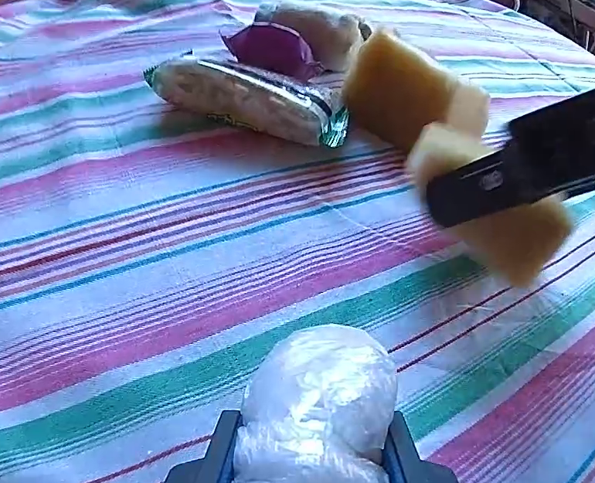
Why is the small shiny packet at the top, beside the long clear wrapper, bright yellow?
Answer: That packet is not yellow; it is purple.
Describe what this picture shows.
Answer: A gripper holds a plastic-wrapped bundle over a table with a striped cloth, where there are some wrapped items and yellowish blocks, and a black tool or arm reaches in from the right.
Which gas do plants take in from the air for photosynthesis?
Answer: Carbon dioxide
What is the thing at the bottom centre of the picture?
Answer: It is a rounded bundle wrapped in shiny, clear or whitish plastic, between the dark gripper's jaws.
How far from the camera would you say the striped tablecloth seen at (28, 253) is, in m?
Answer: 0.162
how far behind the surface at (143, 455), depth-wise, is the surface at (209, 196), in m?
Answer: 0.083
